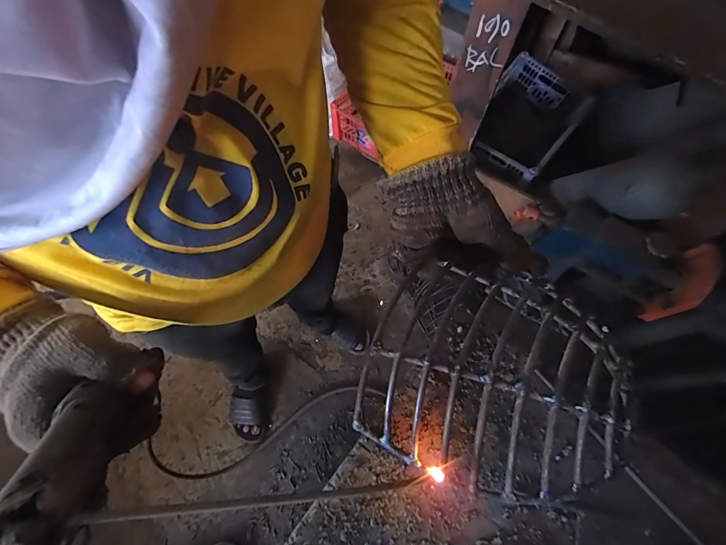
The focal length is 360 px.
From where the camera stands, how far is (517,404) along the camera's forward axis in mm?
234

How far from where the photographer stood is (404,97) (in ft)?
0.97

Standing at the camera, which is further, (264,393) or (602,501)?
(264,393)

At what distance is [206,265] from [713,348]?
3.962 ft

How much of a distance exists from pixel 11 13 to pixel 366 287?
1.18 m

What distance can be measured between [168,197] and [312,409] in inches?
39.60

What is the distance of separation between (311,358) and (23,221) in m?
1.03

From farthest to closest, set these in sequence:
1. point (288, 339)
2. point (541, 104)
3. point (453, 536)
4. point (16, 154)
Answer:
point (541, 104) → point (288, 339) → point (453, 536) → point (16, 154)

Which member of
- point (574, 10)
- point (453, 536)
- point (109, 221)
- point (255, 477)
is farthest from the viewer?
point (255, 477)

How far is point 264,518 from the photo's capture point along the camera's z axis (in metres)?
0.99

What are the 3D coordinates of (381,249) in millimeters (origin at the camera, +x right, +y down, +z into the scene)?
(66, -83, 1314)

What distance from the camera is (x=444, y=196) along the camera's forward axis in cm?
30.0

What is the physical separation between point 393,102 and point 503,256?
0.536 feet

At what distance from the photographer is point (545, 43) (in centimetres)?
143.0

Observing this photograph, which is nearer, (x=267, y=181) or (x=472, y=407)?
(x=267, y=181)

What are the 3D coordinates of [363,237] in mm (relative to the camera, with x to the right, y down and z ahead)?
(3, -132, 1347)

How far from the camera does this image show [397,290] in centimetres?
125.4

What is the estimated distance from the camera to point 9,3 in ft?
0.36

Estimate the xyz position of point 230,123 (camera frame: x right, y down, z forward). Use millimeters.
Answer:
(-82, -91, 221)

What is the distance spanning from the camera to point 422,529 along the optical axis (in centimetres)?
25.7

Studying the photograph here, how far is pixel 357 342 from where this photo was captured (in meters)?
1.17

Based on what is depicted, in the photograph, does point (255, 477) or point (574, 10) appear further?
point (255, 477)

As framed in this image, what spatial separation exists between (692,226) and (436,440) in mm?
988
